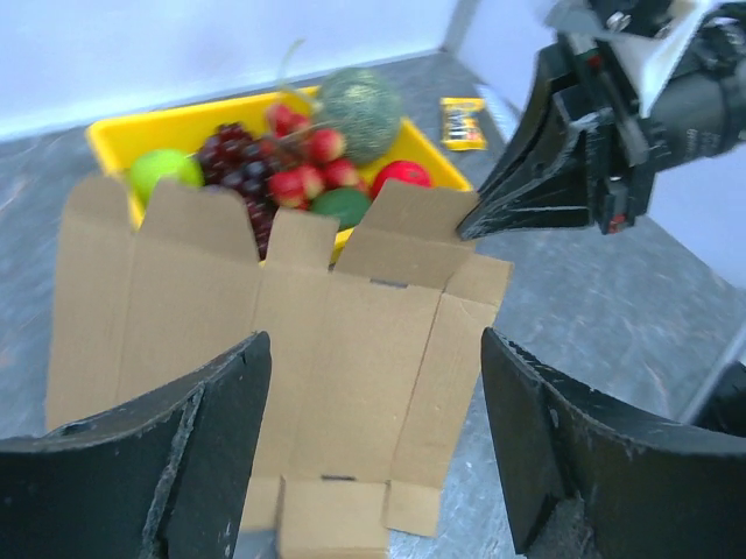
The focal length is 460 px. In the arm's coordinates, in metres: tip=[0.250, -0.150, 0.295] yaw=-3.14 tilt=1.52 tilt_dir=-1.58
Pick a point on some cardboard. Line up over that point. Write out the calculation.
Cardboard: at (377, 334)
Spot straight below the gripper: (301, 511)
Error right in the image: about 0.037 m
Error up in the image: about 0.102 m
Image right, in the arm's axes = (cos(yaw), sin(yaw)) = (cos(-3.14), sin(-3.14)) = (-1.000, -0.002)
Image up, in the arm's axes = (-sin(yaw), cos(yaw)) = (0.002, -1.000)
Move = error right * image right + error up * image up = 0.037 * (-1.000, -0.002) + 0.102 * (0.002, -1.000) = (-0.037, -0.102) m
Goal = tip + move = (0.250, -0.150) + (-0.037, -0.102) = (0.213, -0.252) m
Length of the move = sqrt((-0.037)^2 + (-0.102)^2) = 0.109 m
Lined up before the move (within 0.02 m)? 0.109 >= 0.02, so no
